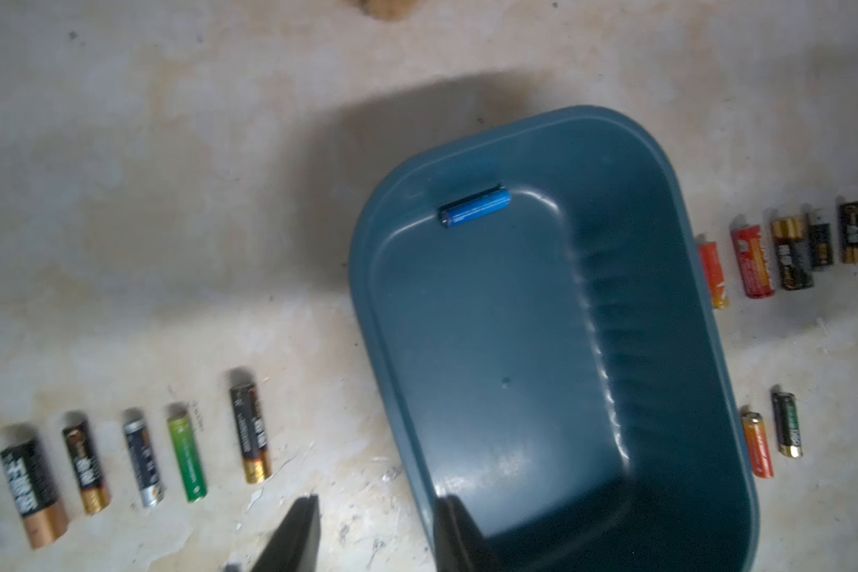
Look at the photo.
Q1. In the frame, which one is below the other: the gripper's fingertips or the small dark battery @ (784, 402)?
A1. The gripper's fingertips.

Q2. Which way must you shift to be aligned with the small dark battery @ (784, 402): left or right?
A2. Right.

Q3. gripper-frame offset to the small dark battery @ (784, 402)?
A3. Right by 28.9 centimetres; down by 8.3 centimetres; forward by 13.9 centimetres.

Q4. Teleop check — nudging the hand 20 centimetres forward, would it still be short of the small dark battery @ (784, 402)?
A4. No.

